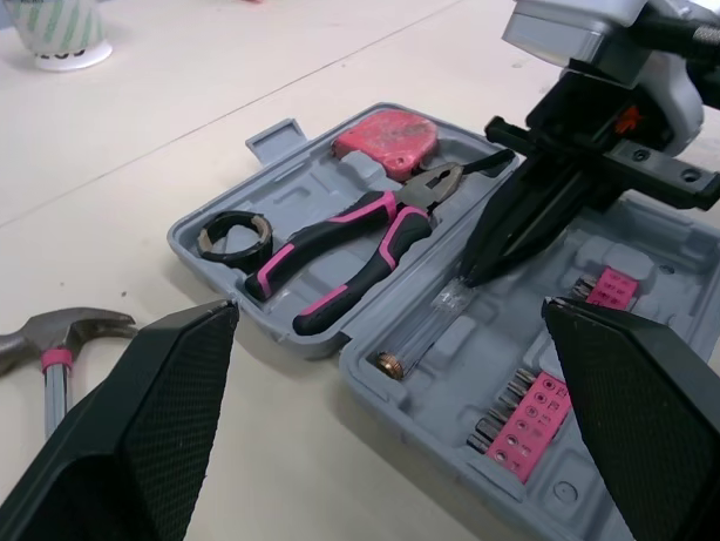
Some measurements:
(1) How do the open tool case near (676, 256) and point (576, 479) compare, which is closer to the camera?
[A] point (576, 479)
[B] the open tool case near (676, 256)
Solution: [A] point (576, 479)
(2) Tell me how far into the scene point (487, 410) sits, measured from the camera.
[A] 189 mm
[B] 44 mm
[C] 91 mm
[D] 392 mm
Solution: [A] 189 mm
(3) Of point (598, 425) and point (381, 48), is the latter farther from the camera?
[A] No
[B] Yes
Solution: [B] Yes
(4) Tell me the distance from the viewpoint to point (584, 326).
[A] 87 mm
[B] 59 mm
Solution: [A] 87 mm
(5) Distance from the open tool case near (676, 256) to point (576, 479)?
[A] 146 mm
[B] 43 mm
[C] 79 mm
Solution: [A] 146 mm
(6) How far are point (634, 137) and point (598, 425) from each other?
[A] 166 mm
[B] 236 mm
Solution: [A] 166 mm
